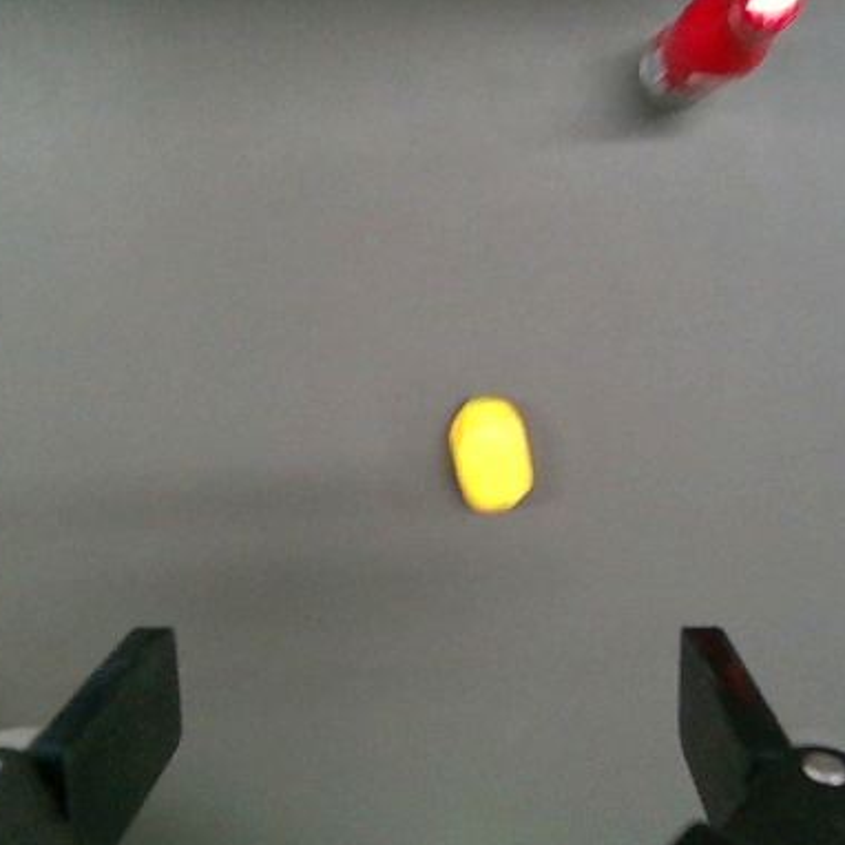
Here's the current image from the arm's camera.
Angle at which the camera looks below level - 77 deg
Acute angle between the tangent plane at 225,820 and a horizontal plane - 0 deg
